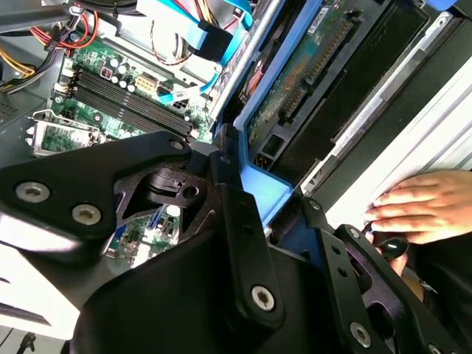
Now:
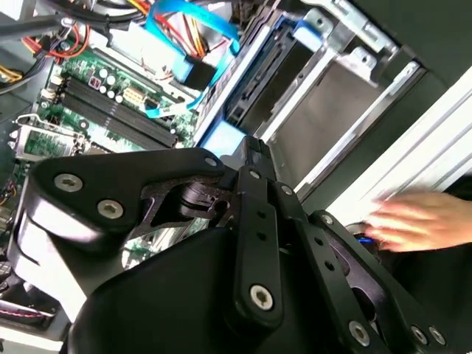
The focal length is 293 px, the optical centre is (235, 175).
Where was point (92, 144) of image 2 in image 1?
[107, 137]
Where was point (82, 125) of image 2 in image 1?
[97, 118]
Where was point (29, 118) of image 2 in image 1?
[44, 114]
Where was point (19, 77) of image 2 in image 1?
[32, 71]
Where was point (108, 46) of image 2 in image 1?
[117, 35]
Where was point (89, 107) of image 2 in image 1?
[102, 99]
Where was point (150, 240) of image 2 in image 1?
[170, 233]
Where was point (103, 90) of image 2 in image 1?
[115, 80]
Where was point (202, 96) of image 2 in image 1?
[215, 78]
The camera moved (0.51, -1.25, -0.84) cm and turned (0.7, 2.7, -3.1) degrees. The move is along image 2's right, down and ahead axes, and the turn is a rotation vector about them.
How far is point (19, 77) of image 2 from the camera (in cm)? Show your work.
In image 1: (32, 71)
Lens distortion: small
Without the rotation = (32, 71) rotated by (-0.7, -2.7, 3.1) degrees = (18, 60)
Parallax in y = 60 - 77 = -17 px
Pixels from centre = 60 - 175 = -115 px
Depth = (focal length * move down - pixels from centre * move ahead) / parallax = (293 * (-1.25) - (-115) * (-0.84)) / (-17) = (-366.25 - 96.6) / (-17) = -462.85 / (-17) = 27.2 cm
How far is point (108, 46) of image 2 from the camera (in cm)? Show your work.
In image 1: (117, 35)
Lens distortion: small
Without the rotation = (117, 35) rotated by (-0.7, -2.7, 3.1) degrees = (109, 30)
Parallax in y = 30 - 46 = -16 px
Pixels from centre = 30 - 175 = -145 px
Depth = (focal length * move down - pixels from centre * move ahead) / parallax = (293 * (-1.25) - (-145) * (-0.84)) / (-16) = (-366.25 - 121.8) / (-16) = -488.05 / (-16) = 30.5 cm
